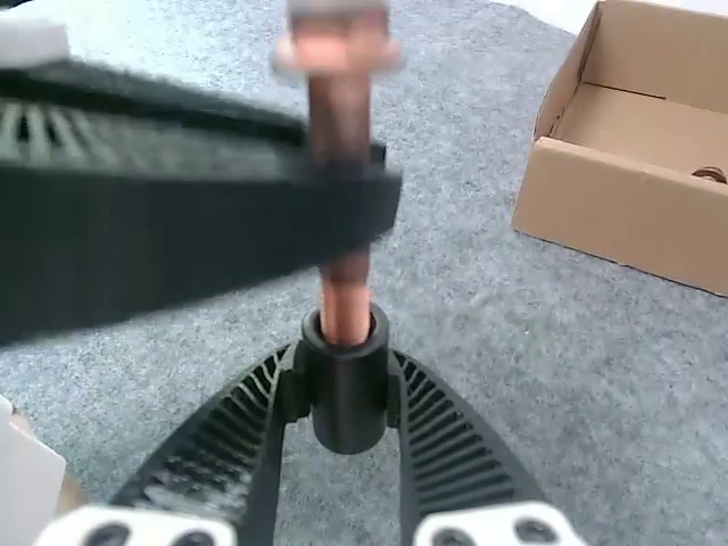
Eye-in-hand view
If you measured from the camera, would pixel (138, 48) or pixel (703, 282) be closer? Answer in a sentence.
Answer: Of pixel (138, 48) and pixel (703, 282), the camera is closer to pixel (703, 282).
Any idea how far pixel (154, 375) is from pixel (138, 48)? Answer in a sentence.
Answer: The segment joining pixel (154, 375) and pixel (138, 48) has a length of 0.343 m.
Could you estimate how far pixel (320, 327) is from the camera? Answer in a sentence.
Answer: The distance from the camera to pixel (320, 327) is 0.117 m.
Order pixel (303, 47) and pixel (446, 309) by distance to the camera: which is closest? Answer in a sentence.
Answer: Looking at pixel (303, 47) and pixel (446, 309), what sits nearer the lens is pixel (303, 47).
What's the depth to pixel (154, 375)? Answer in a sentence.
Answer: Measured from the camera, pixel (154, 375) is 0.261 m away.
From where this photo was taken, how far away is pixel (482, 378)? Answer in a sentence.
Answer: In this image, the depth of pixel (482, 378) is roughly 0.259 m.
